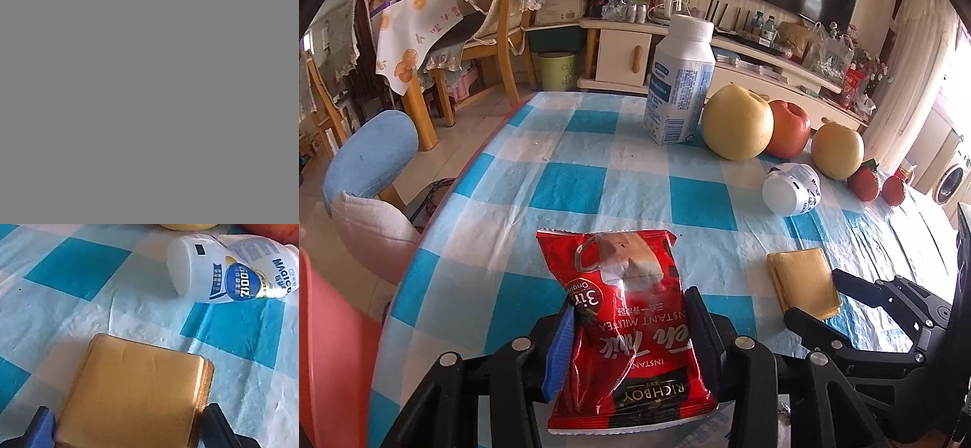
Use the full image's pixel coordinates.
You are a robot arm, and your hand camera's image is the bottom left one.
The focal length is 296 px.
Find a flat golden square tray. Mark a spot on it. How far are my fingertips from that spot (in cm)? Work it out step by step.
Where the fingertips would meet: at (130, 417), depth ≈ 12.9 cm
Flat golden square tray: at (133, 393), depth ≈ 11.9 cm
Forward = object depth − fingertip depth = 11.9 − 12.9 = -1.0 cm
Right of the fingertips ≈ 0.1 cm
Down from the fingertips ≈ -1.3 cm
Total distance = √(forward² + right² + down²) = √((-1.0)² + 0.1² + (-1.3)²) = 1.6 cm
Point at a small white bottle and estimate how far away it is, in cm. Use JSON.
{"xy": [239, 275], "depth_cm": 14.6}
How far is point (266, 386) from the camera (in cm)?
13.3
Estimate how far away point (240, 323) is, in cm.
15.9
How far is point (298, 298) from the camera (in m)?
0.172
